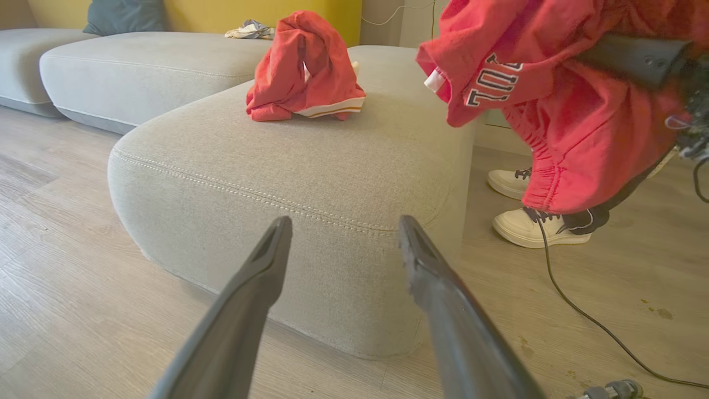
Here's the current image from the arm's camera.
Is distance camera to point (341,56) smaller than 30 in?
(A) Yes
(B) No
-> A
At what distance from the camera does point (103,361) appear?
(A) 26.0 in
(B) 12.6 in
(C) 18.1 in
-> C
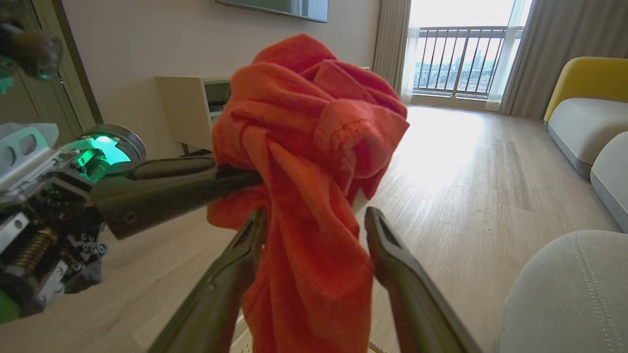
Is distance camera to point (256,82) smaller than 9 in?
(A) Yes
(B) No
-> A
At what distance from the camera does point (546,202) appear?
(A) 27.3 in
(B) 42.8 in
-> B
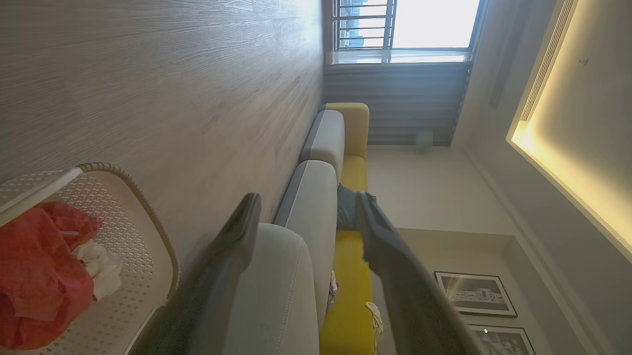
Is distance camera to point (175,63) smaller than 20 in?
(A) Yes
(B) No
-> B
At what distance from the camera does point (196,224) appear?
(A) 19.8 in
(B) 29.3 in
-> B
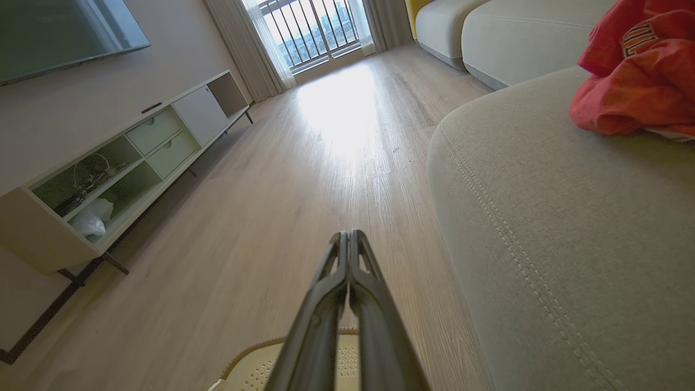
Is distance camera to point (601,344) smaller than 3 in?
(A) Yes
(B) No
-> B
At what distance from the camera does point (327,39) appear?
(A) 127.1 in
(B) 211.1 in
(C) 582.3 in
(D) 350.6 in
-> A
